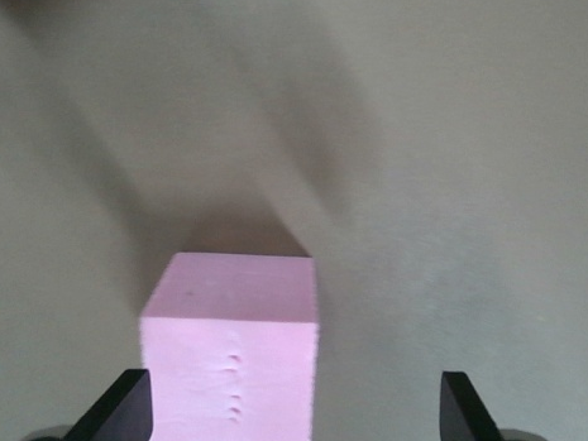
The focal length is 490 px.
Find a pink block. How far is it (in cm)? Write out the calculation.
Location: (233, 367)
Edges: (142, 351), (316, 356)
Size in the image = sqrt((316 - 142)^2 + (356 - 351)^2) = 174 px
Physical size ≈ 6.3 cm
Distance = focal length * physical size / size in the image = 490 * 6.3 / 174 = 17.7 cm
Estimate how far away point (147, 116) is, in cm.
20.6
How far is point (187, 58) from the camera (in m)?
0.20
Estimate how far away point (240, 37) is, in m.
0.20
